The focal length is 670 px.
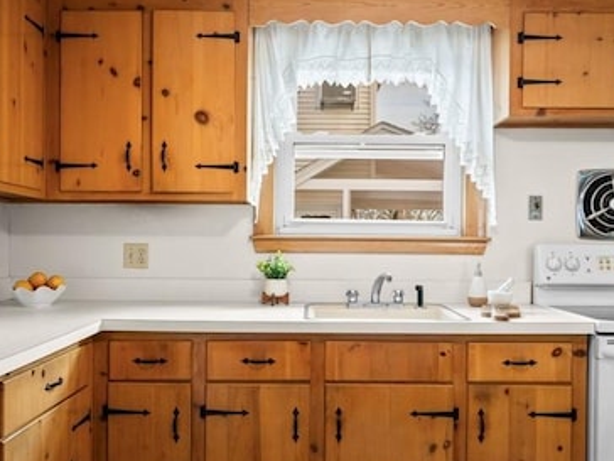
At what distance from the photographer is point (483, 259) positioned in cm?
302

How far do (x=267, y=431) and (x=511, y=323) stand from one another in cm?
96

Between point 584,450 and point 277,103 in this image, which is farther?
point 277,103

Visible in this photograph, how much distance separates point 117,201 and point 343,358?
118cm

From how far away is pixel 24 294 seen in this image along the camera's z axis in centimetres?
266

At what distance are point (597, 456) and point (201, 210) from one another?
189 cm

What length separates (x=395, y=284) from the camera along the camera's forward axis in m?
3.00

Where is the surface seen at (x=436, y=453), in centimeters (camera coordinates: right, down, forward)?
(47, 81, 239)

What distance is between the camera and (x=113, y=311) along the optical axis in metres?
2.57

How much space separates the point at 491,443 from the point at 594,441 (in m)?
0.36

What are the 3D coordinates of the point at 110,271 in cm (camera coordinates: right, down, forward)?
(-89, 18, 302)

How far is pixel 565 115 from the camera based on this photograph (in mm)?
2750

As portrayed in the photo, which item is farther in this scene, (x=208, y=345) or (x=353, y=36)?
(x=353, y=36)

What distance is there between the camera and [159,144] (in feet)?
9.03

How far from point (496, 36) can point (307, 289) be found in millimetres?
1406

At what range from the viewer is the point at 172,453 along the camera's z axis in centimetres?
241

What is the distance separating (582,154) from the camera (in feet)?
9.95

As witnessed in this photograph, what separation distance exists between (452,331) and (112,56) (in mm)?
1746

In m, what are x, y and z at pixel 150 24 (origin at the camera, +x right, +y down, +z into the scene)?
(-0.64, -0.84, 2.76)

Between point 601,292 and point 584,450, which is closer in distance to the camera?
point 584,450

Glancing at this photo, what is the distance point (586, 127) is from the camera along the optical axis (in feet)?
9.90
